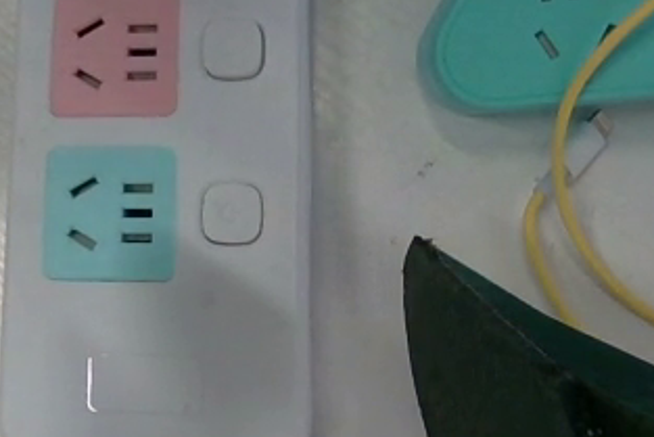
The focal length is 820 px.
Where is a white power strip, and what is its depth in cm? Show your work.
Position in the image: (157, 224)
Edges: (19, 64), (308, 64)
Apparent size = 308 - 19 = 289 px
Actual size: about 7.5 cm
Distance from the camera = focal length * actual size / apparent size = 820 * 7.5 / 289 = 21.3 cm
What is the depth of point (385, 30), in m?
0.23
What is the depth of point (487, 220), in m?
0.22
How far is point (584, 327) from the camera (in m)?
0.22
